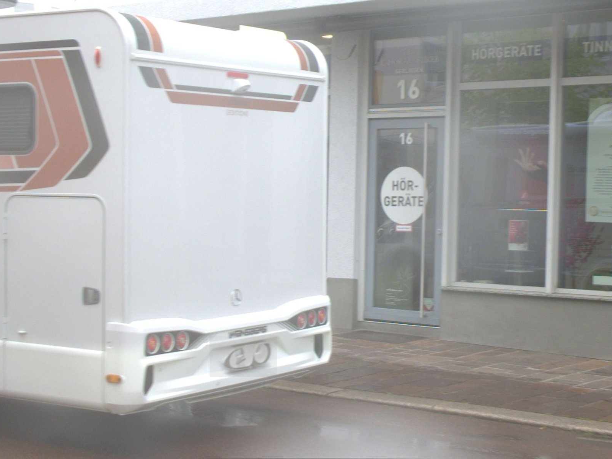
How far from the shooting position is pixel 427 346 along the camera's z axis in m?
13.0

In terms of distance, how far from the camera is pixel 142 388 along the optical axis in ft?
24.5

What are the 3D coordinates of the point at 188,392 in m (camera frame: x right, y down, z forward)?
(-0.66, 0.91, 7.38)

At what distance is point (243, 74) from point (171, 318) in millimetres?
1557

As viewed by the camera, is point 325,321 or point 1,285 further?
point 325,321

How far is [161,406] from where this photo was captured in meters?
7.32

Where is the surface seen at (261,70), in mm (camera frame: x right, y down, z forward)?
(-272, -959, 7979)

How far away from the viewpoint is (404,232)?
14625 mm

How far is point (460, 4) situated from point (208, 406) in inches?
246

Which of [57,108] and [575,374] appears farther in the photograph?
[575,374]

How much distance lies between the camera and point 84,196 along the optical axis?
7.63 metres

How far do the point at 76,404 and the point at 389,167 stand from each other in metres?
6.80

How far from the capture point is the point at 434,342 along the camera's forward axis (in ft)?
43.8

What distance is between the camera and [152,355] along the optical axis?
7.41m

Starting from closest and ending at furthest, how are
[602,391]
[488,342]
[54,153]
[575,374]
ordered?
1. [54,153]
2. [602,391]
3. [575,374]
4. [488,342]

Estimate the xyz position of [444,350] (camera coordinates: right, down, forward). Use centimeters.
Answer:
(134, 116, 1269)

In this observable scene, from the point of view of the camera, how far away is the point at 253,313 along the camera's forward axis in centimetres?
797

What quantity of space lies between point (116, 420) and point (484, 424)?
3.06 m

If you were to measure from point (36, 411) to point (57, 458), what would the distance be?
2.88 ft

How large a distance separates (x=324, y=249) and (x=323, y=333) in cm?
56

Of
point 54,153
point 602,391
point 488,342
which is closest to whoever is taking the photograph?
point 54,153

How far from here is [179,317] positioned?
24.3ft
